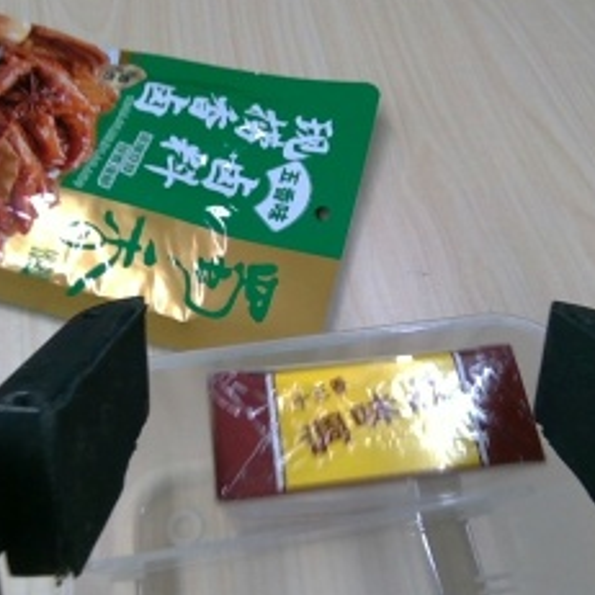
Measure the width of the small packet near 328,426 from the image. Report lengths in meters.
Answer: 0.020 m
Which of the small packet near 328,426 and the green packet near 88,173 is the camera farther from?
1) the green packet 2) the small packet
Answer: 1
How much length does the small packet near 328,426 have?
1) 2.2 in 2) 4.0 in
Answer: 1
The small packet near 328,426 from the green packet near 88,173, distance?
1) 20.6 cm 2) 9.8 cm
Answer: 1
